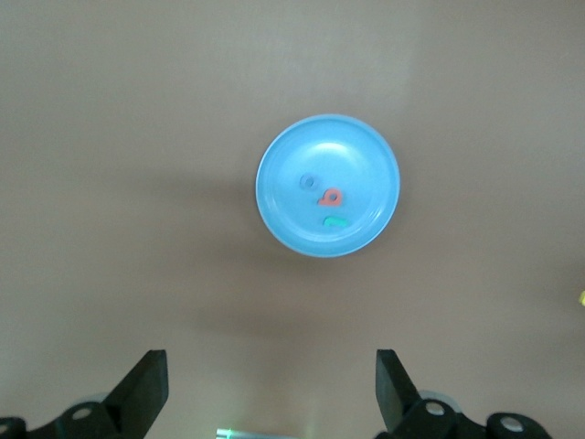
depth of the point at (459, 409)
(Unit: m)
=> About 0.629 meters.
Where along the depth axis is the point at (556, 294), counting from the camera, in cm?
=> About 57.0 centimeters.
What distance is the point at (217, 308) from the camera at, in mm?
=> About 564 millimeters.
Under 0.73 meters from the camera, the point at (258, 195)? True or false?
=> True.
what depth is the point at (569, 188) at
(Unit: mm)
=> About 521 millimeters.
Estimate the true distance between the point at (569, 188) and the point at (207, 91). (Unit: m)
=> About 0.541 meters.
